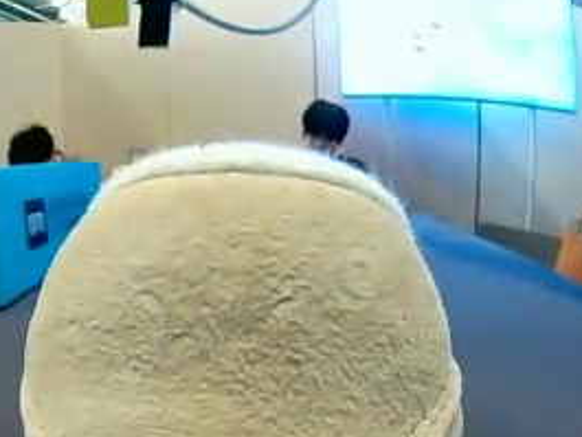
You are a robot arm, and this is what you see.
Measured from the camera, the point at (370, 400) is 60 mm away.
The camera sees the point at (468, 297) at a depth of 425 mm.
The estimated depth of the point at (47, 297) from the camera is 62 mm.
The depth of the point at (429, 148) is 2155 mm.
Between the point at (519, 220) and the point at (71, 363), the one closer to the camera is the point at (71, 363).
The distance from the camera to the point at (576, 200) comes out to 1957 mm.
